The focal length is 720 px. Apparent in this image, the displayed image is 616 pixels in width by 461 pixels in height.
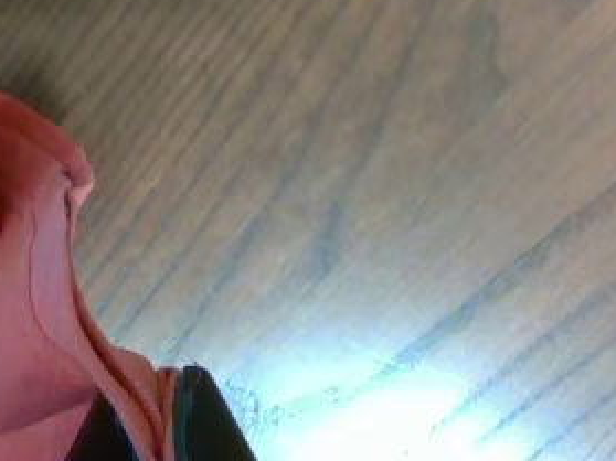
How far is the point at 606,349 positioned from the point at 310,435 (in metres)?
0.094

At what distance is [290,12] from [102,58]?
5.8cm

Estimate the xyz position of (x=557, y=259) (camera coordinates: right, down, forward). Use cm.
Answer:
(7.3, 0.8, 24.0)

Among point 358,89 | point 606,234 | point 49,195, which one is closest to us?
point 49,195

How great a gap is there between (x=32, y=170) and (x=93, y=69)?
36mm

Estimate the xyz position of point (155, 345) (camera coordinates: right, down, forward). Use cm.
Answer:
(-4.8, 3.6, 22.1)

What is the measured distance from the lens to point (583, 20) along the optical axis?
23.0 centimetres

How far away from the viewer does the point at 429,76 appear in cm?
22.4

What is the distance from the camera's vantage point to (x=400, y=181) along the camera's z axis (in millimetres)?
227

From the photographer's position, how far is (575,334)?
244 millimetres

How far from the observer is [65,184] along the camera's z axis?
0.203 metres

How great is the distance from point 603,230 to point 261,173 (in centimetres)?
10.5

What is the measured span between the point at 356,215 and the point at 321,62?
0.047 m

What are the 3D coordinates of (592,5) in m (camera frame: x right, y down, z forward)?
(0.083, -0.068, 0.230)

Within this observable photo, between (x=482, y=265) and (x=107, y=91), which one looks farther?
(x=482, y=265)

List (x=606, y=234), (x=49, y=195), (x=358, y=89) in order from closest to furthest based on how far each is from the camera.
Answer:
(x=49, y=195) < (x=358, y=89) < (x=606, y=234)

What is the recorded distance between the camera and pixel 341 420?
23.5 centimetres

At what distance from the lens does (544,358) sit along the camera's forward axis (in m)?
0.244

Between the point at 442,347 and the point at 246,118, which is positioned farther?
the point at 442,347

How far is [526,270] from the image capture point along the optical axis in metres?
0.239

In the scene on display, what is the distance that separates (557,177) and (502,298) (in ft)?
0.132

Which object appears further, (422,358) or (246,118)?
(422,358)

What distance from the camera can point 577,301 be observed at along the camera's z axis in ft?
0.797
